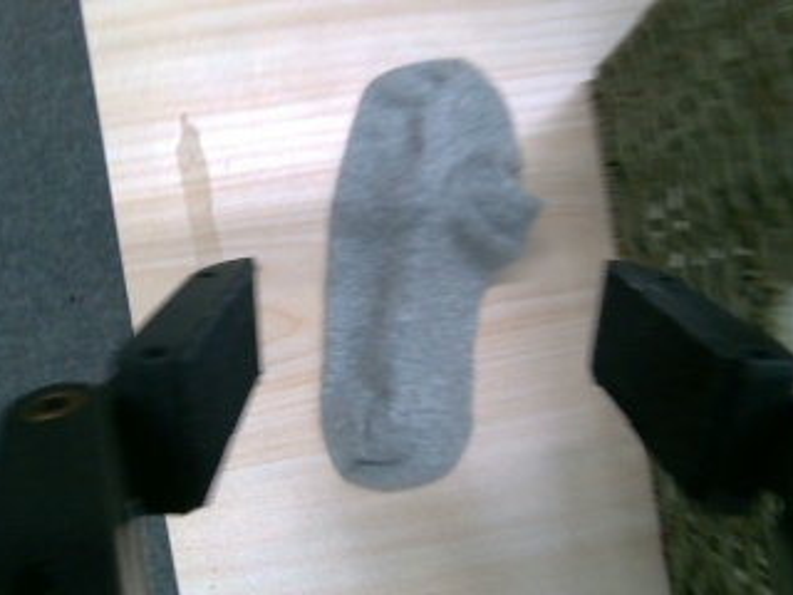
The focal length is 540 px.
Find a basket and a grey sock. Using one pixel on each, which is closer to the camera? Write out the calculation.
Basket: pixel (762, 149), depth ≈ 12.6 cm
Grey sock: pixel (420, 264), depth ≈ 18.2 cm
Depths: 12.6 < 18.2
Answer: basket
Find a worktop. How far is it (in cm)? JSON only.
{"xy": [241, 127], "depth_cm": 19.8}
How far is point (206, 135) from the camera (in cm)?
19.7
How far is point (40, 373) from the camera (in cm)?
78.9
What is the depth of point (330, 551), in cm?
19.4
